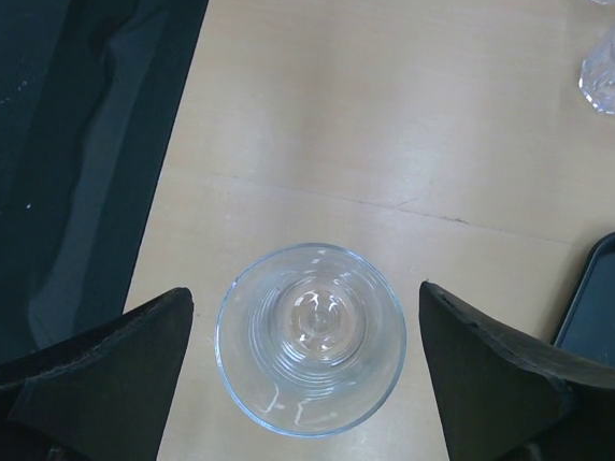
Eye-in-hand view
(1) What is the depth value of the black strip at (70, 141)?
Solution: 15.0 in.
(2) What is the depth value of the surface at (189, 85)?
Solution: 15.1 in.
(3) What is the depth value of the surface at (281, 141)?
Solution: 14.6 in.
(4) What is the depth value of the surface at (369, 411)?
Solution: 12.9 in.
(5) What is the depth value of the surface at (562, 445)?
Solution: 2.4 in.
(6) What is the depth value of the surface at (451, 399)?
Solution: 4.4 in.
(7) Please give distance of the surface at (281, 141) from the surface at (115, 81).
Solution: Around 6.4 in.
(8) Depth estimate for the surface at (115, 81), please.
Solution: Maybe 15.3 in.
